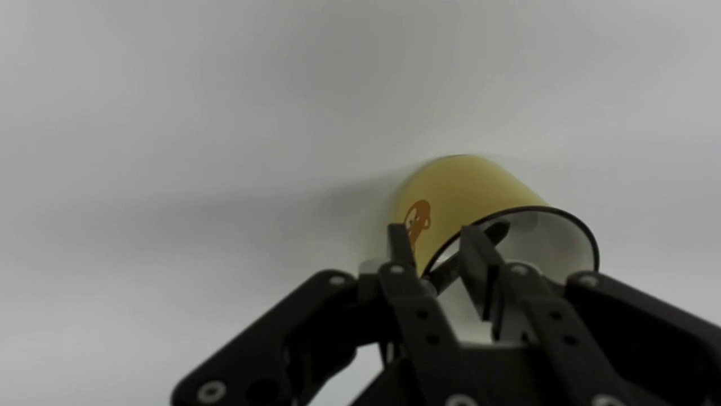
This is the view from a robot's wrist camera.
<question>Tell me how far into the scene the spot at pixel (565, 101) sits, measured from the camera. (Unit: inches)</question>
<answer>10.1</answer>
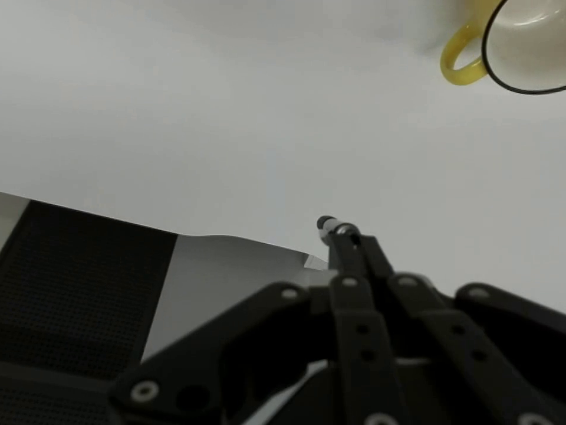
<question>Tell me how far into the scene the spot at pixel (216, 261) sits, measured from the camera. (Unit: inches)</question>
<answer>53.3</answer>
